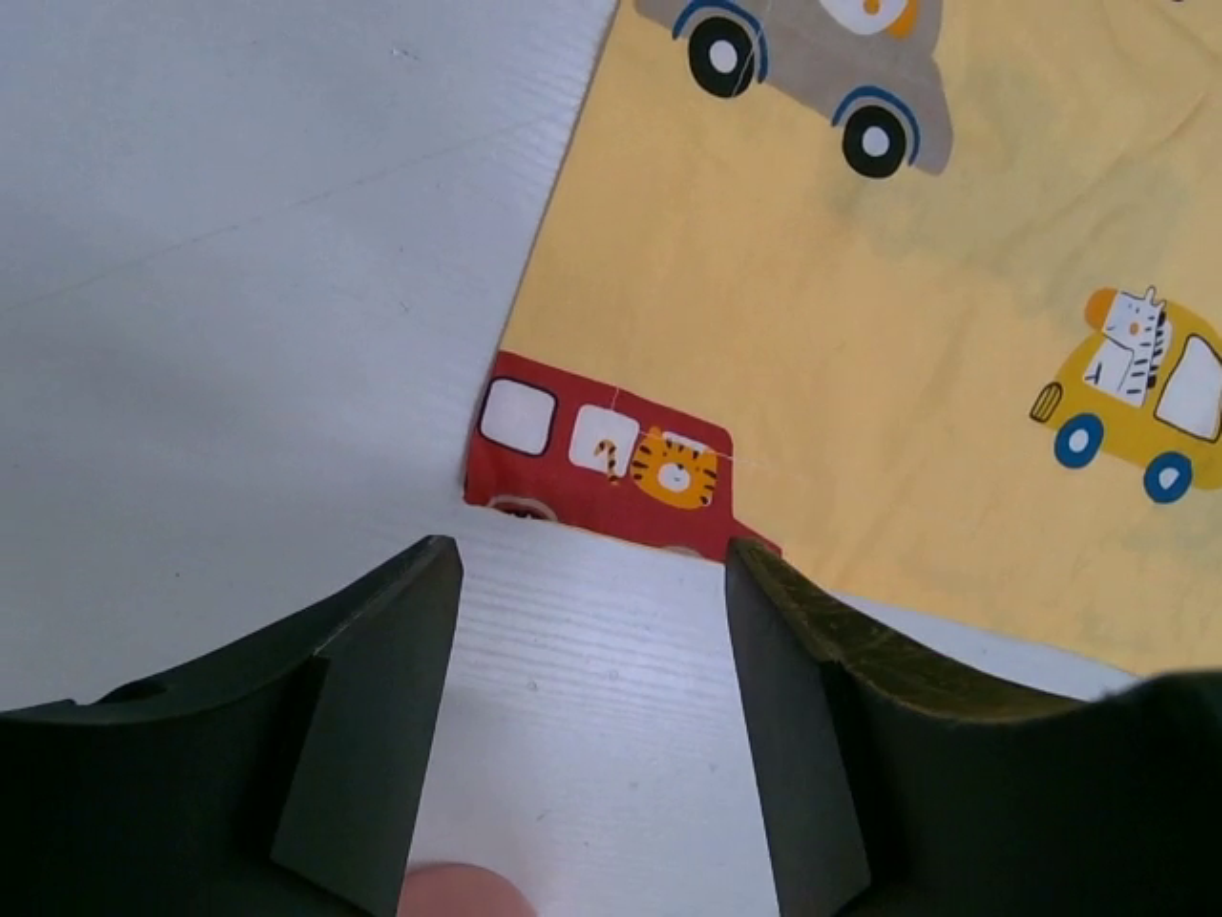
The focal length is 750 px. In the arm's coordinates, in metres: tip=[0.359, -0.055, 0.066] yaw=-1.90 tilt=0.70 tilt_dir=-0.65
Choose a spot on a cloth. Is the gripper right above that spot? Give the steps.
Cloth: pixel (867, 304)
Spot straight below the gripper: (544, 487)
Offset right in the picture: about 0.091 m
Offset up in the picture: about 0.047 m
Picture right, in the arm's axes = (cos(yaw), sin(yaw)) = (cos(-1.90), sin(-1.90)) = (-0.323, -0.946)
Picture up, in the arm's axes = (-sin(yaw), cos(yaw)) = (0.946, -0.323)
Move = offset right * picture right + offset up * picture up = 0.091 * (-0.323, -0.946) + 0.047 * (0.946, -0.323) = (0.015, -0.101) m
Target = tip + move = (0.359, -0.055) + (0.015, -0.101) = (0.374, -0.156) m
Length of the move = sqrt(0.015^2 + (-0.101)^2) = 0.102 m
Lined up (within 0.02 m)? 0.102 >= 0.02, so no
